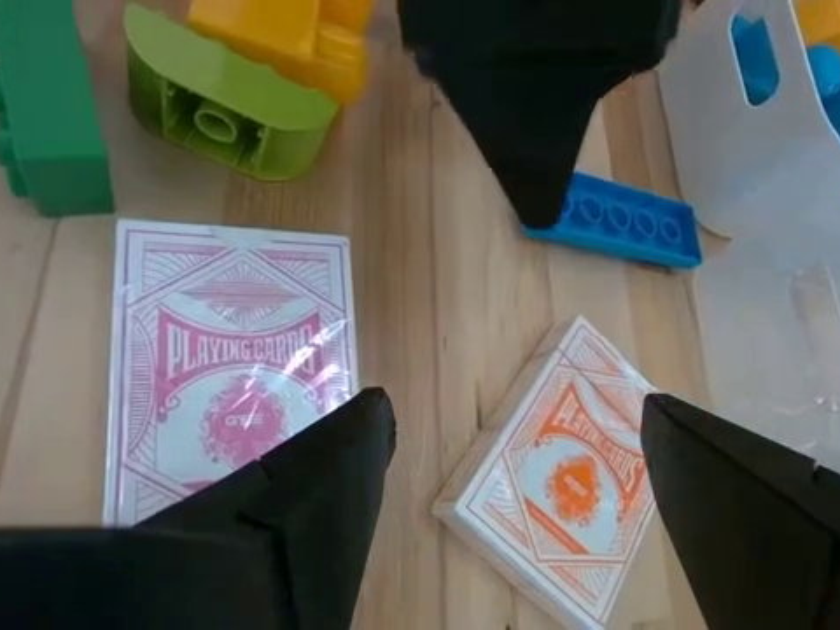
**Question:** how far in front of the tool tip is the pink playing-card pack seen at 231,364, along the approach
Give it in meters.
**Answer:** About 0.046 meters, forward only.

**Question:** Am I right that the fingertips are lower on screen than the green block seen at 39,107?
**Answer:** Yes.

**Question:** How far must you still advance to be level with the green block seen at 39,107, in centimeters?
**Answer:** About 5.6 centimeters, forward only.

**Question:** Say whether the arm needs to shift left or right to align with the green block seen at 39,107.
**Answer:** Hmm, left.

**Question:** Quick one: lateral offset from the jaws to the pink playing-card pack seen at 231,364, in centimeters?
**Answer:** Roughly 7.5 centimeters left.

